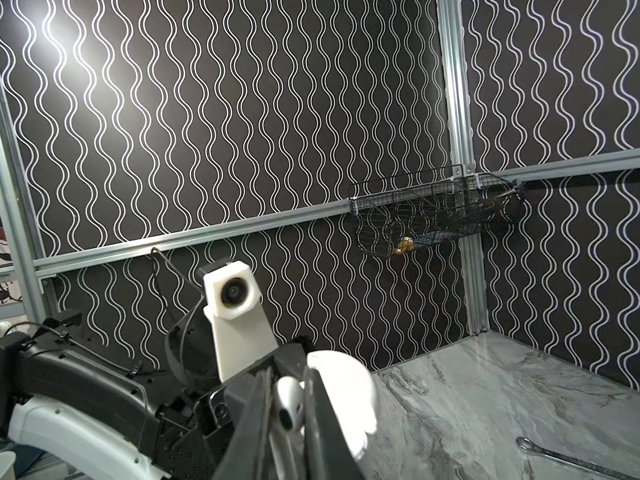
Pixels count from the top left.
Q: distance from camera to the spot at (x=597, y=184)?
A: 58.4 centimetres
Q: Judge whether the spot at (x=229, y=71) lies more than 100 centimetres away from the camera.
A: no
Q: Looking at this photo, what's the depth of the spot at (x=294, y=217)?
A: 61.5 centimetres
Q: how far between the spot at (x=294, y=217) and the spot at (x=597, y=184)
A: 59.0 centimetres
